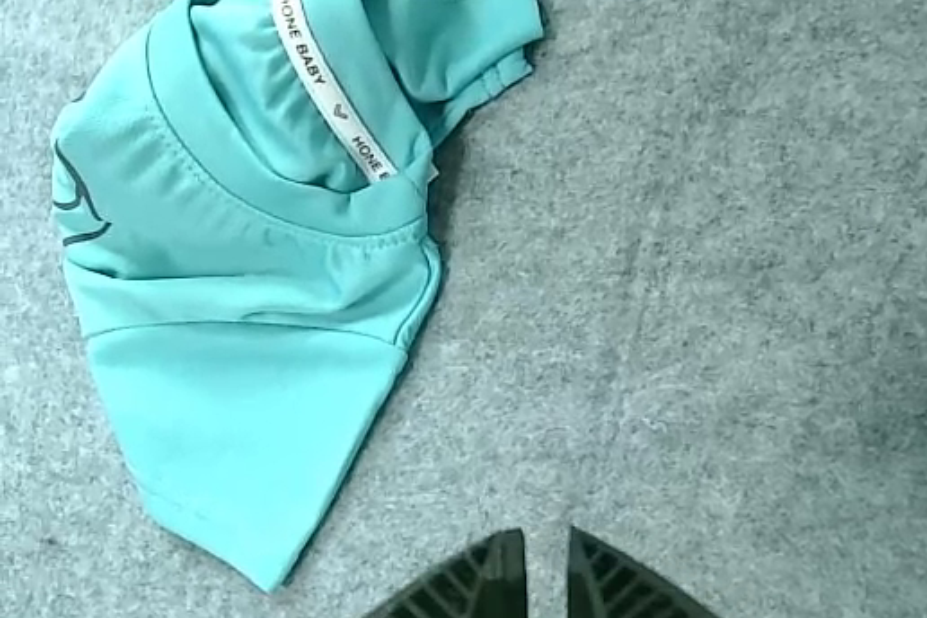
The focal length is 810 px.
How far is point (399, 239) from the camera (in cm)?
28.6
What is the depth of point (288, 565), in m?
0.30
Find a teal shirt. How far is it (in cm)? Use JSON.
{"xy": [254, 286], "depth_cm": 30.1}
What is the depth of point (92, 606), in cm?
32.9
